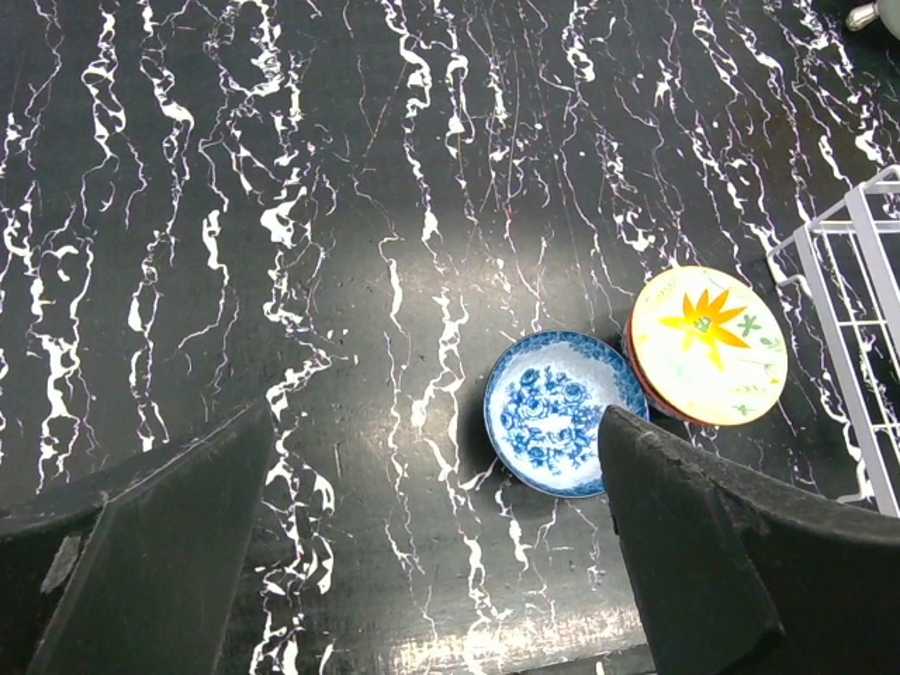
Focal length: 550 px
**Question:** Where is the bowl at (551, 387) left-right relative to the gripper fingers, and how far?
**Answer:** My estimate is 3.4 inches right.

